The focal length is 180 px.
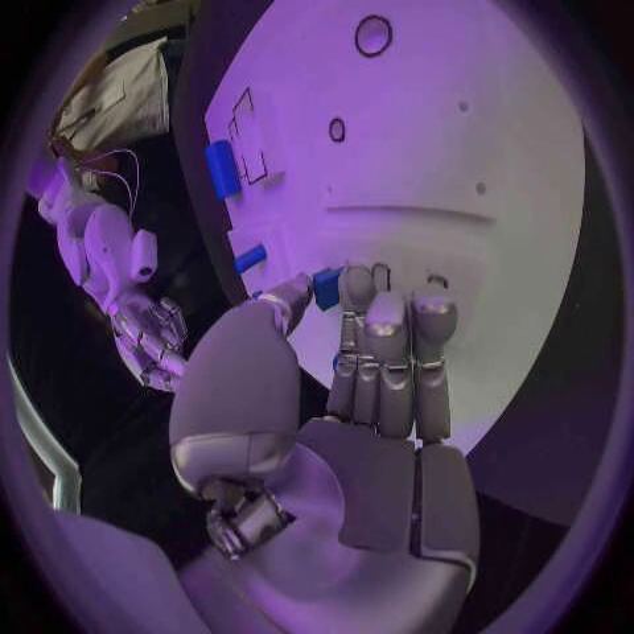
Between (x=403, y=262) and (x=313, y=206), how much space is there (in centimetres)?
8.0

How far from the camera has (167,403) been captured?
2.272 feet

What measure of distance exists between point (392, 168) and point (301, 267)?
0.119 m

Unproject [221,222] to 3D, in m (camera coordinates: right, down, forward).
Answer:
(-0.207, -0.157, 0.318)

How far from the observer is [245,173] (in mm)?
173

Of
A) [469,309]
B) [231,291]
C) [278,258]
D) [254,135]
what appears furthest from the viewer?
[231,291]

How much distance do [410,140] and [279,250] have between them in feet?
0.501

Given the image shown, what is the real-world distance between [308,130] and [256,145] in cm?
5.1

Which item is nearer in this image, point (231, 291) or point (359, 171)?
point (359, 171)

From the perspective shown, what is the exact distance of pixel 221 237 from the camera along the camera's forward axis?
0.353 m

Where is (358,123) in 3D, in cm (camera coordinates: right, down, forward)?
(2.1, -8.8, 7.7)

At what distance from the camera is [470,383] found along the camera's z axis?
0.106 metres

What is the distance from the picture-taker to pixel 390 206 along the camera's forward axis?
9.2 centimetres

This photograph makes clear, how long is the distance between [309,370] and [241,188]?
0.248 metres

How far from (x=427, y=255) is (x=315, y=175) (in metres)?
0.092

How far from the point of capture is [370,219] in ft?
0.353

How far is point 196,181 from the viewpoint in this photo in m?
0.339

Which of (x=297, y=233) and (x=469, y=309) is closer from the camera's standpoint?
(x=469, y=309)

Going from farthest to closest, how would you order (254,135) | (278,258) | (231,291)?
(231,291) → (278,258) → (254,135)

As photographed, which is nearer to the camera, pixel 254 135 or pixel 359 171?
pixel 359 171

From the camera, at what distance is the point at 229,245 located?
334 millimetres

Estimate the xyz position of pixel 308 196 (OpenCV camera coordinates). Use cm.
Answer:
(-1.0, -8.0, 13.4)

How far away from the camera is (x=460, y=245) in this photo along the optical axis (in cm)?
7.5
